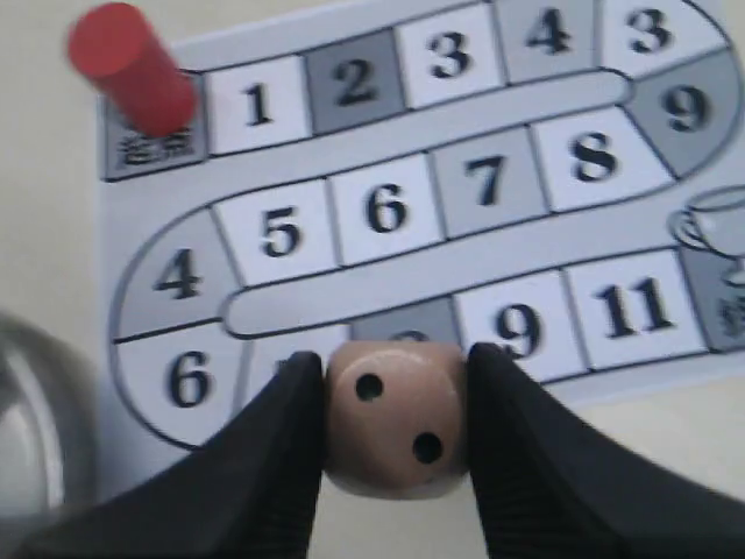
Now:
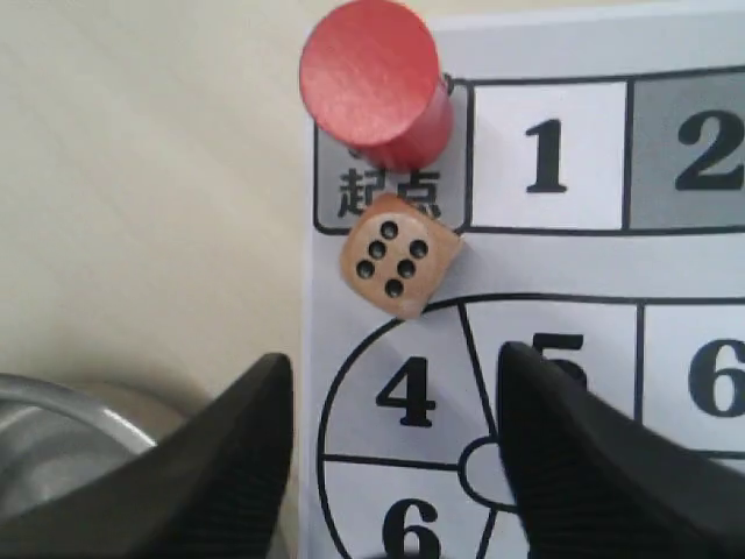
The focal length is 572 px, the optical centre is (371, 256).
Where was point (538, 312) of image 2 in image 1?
[262, 198]
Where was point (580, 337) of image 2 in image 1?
[290, 207]
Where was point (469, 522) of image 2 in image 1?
[232, 355]
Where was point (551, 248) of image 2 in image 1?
[266, 157]
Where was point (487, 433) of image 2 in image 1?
[238, 287]
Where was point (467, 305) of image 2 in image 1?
[215, 205]
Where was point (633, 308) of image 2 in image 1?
[320, 181]
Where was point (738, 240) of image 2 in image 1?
[378, 128]
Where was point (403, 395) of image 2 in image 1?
[175, 278]
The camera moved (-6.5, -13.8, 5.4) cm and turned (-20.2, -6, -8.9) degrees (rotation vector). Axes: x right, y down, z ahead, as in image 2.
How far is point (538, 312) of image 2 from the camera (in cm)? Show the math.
In image 1: (262, 198)
Lens distortion: small
With the camera's turn undone = (262, 198) rotated by (20.2, 6, 8.9) degrees = (343, -33)
Shift in y = -33 - 312 = -345 px
Pixels from centre = -33 - 256 = -289 px
Depth = (focal length * move down - pixels from centre * move ahead) / shift = (572 * (-13.8) - (-289) * 5.4) / (-345) = (-7893.6 - (-1560.6)) / (-345) = -6333 / (-345) = 18.4 cm
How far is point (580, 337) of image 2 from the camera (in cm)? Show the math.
In image 1: (290, 207)
Lens distortion: small
With the camera's turn undone = (290, 207) rotated by (20.2, 6, 8.9) degrees = (372, -19)
Shift in y = -19 - 337 = -356 px
Pixels from centre = -19 - 256 = -275 px
Depth = (focal length * move down - pixels from centre * move ahead) / shift = (572 * (-13.8) - (-275) * 5.4) / (-356) = (-7893.6 - (-1485)) / (-356) = -6408.6 / (-356) = 18.0 cm
